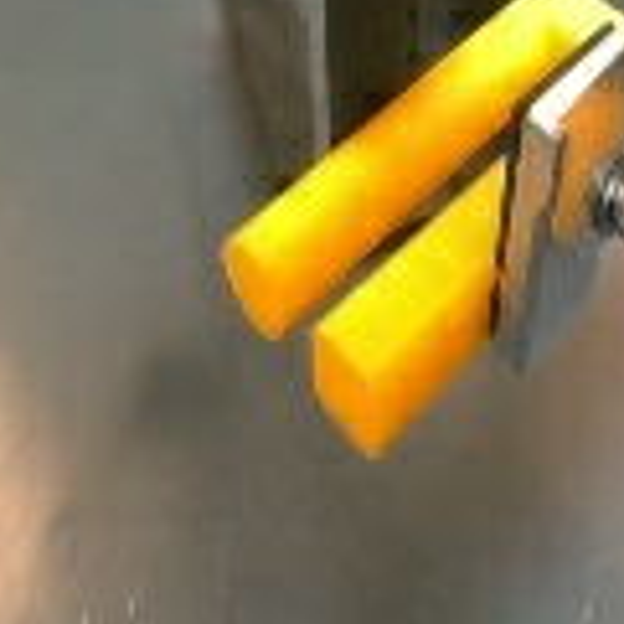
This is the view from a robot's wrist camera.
1. Find which of point (255, 394) and point (544, 177) lies farther from the camera.
point (255, 394)
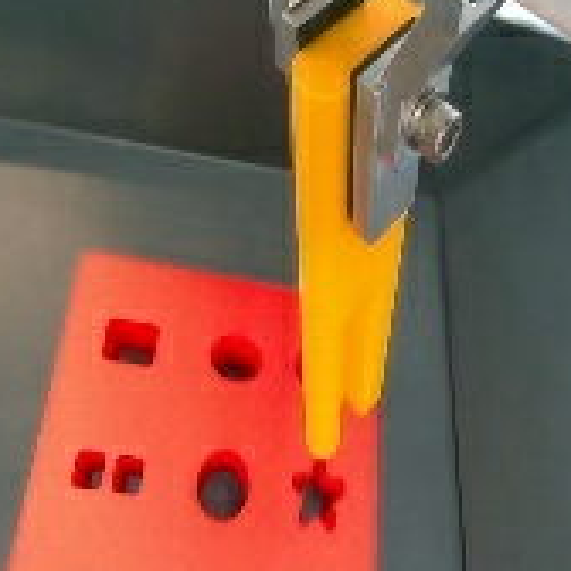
2. Find which of point (45, 35) and the board at (158, 497) lies farther from the camera.
point (45, 35)
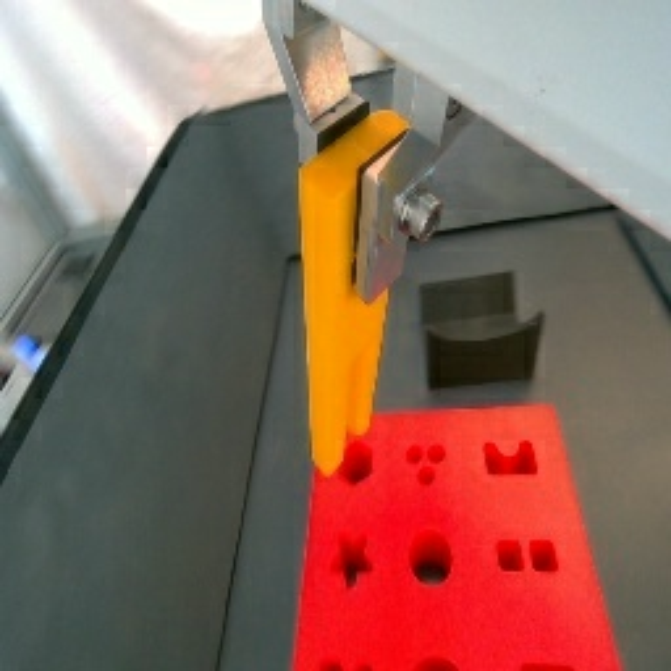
3. Find which of point (509, 195) and point (496, 496) lies farther from the camera.
point (509, 195)
